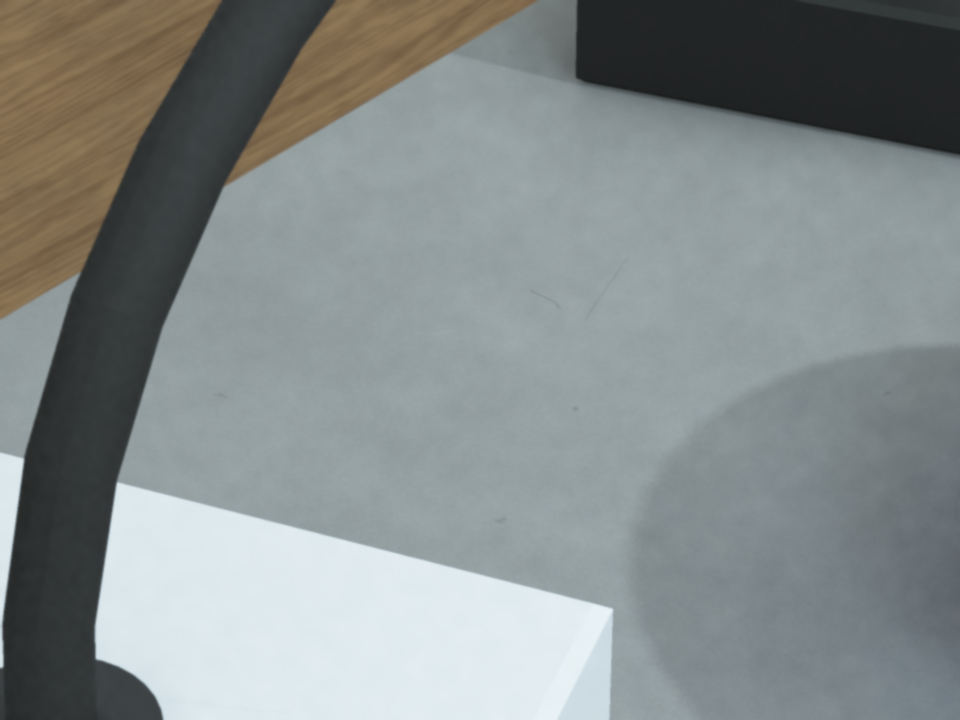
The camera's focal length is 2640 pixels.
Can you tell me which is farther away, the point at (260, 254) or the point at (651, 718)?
The point at (260, 254)
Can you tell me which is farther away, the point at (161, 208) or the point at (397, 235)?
The point at (397, 235)
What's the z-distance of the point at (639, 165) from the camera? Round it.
0.64 metres
